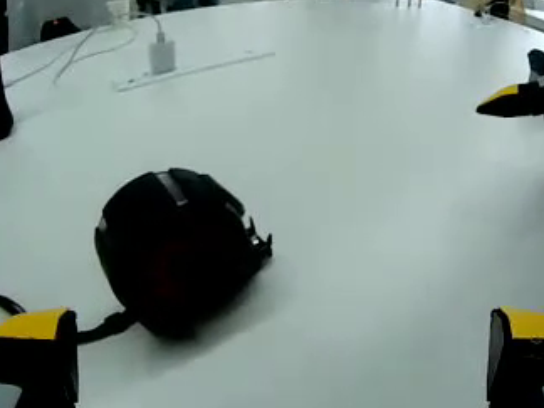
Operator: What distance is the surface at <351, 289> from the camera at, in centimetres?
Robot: I'd estimate 23.6cm.
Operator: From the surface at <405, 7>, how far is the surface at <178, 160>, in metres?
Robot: The distance is about 1.401m.
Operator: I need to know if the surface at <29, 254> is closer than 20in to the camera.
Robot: yes
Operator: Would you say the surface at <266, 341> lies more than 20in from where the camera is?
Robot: no
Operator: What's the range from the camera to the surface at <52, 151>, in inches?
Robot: It's roughly 14.5in from the lens.
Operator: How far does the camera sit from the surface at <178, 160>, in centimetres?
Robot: Estimated at 35.4cm.
